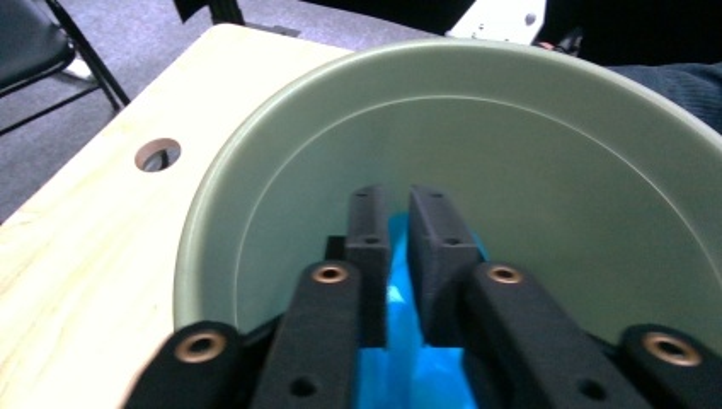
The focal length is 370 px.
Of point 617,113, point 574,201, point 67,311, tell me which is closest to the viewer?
point 617,113

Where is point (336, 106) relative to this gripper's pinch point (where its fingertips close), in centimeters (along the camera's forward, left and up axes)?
(7.1, 2.2, 5.7)

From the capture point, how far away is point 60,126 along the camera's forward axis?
1.26m

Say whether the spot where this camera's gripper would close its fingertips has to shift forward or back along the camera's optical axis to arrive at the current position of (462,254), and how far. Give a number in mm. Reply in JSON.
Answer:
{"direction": "back", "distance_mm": 37}

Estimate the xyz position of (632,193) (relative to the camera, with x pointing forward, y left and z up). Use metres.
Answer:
(0.174, -0.129, 0.006)

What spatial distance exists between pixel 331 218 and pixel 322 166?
3.2 centimetres

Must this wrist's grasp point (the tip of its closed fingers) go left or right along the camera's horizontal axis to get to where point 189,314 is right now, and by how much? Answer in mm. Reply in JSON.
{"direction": "left", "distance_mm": 57}

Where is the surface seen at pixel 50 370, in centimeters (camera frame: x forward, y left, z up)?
(28.6, 24.2, -12.9)

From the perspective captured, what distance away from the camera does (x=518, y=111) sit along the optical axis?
0.19 metres

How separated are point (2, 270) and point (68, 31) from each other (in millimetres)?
775

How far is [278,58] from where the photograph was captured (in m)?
0.50

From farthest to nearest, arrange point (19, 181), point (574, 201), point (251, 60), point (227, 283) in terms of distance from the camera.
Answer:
1. point (19, 181)
2. point (251, 60)
3. point (574, 201)
4. point (227, 283)

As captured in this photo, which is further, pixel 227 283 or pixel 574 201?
pixel 574 201

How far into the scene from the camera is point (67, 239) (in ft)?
1.15

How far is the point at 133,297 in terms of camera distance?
0.32 m

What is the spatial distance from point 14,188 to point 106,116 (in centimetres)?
34.7

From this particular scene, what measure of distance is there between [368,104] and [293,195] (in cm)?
6.1

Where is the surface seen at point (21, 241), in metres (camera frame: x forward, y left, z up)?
(0.348, 0.322, -0.034)

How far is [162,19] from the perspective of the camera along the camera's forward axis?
5.314 feet

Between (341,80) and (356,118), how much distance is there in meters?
0.02

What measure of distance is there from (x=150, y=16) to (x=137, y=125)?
5.136 ft

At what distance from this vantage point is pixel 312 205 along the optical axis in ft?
0.65

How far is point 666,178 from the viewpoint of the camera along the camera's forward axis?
0.16 m

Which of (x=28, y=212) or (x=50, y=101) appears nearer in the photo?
(x=28, y=212)

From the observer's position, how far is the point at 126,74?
141.5cm

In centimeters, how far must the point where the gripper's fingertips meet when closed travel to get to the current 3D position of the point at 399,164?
10.6

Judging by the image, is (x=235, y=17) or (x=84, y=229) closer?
(x=84, y=229)
